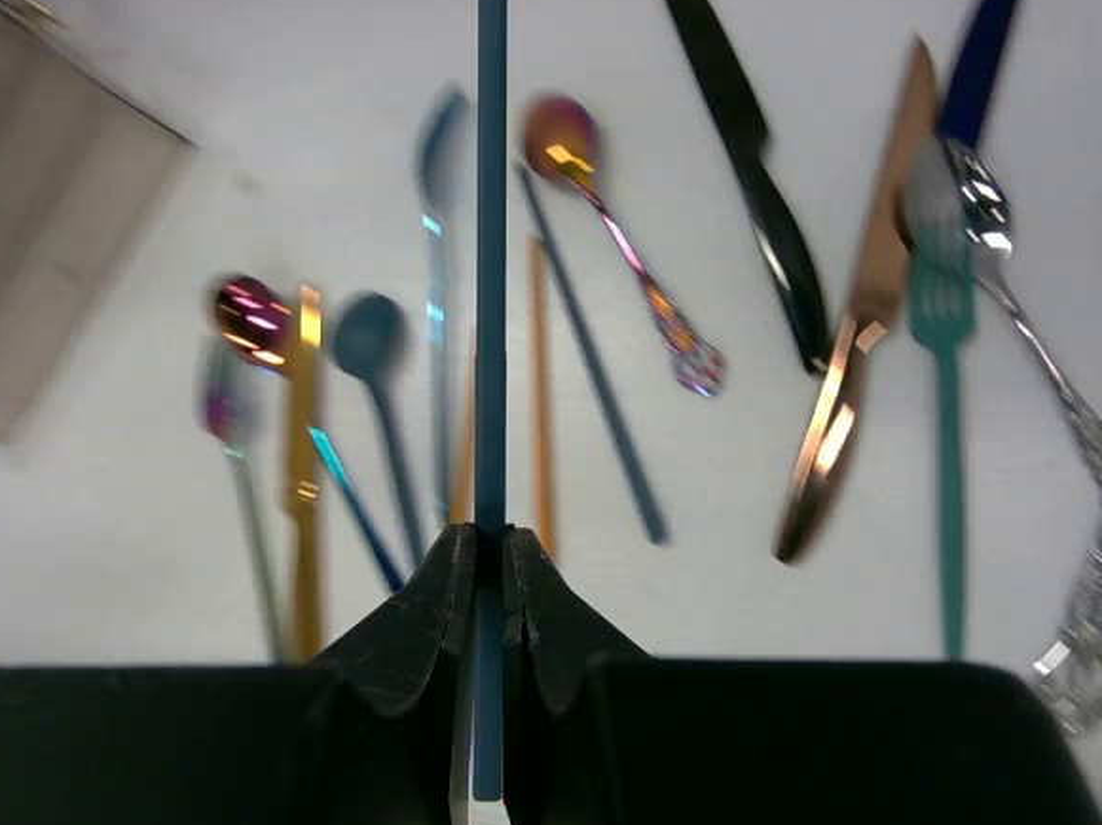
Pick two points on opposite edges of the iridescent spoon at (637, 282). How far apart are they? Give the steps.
Real size ≈ 15.4 cm
Endpoints: (537, 98), (697, 391)
Apparent size = sqrt((697 - 537)^2 + (391 - 98)^2) = 334 px
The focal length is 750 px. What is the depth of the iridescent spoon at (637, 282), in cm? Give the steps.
Depth = focal length * real size / apparent size = 750 * 15.4 / 334 = 34.6 cm
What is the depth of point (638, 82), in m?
0.334
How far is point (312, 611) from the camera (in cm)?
37.1
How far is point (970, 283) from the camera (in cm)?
27.9
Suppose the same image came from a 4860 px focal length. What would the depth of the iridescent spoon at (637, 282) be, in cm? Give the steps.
Depth = focal length * real size / apparent size = 4860 * 15.4 / 334 = 224.1 cm
